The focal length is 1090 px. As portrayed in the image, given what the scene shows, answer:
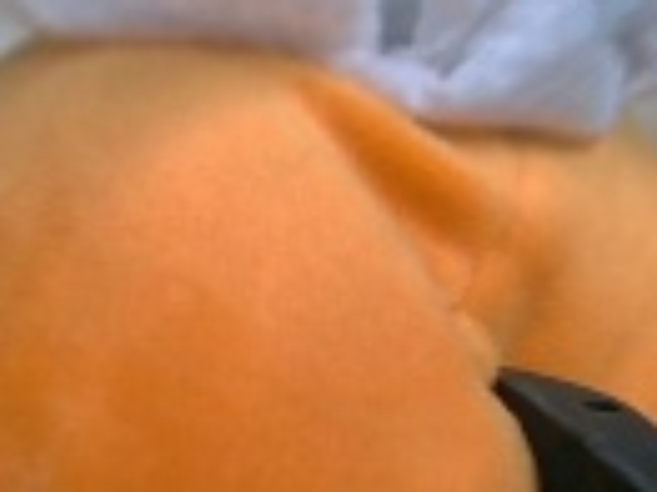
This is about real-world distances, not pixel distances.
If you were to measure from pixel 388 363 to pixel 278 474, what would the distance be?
12mm

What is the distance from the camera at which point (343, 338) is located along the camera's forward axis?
8.3 centimetres

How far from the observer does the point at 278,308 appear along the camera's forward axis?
3.23 inches

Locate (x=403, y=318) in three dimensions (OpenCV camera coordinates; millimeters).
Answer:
(5, 6, 86)

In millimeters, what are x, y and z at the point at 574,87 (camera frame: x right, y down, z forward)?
(23, -15, 117)

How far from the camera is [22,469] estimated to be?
0.252 feet

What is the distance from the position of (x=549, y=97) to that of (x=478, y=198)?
0.01m

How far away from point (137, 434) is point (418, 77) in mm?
51

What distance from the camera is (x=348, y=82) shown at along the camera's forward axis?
0.356 ft

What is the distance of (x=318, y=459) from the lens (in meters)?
0.08

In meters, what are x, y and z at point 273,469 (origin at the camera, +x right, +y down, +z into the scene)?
(-0.004, 0.016, 0.079)

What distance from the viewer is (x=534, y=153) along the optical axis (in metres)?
0.12

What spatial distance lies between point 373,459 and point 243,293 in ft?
0.05

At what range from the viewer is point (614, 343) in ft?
0.34

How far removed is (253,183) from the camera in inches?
3.31

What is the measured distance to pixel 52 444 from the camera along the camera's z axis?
0.08 meters

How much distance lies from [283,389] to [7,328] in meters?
0.02
